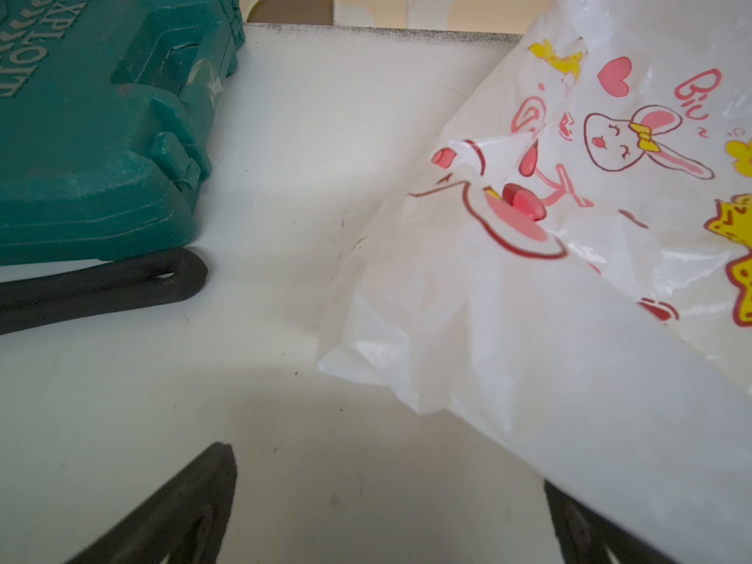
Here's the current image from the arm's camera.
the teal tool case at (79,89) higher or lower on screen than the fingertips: higher
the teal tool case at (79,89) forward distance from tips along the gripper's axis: 5 inches
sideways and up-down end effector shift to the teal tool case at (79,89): left: 6 inches, up: 4 inches
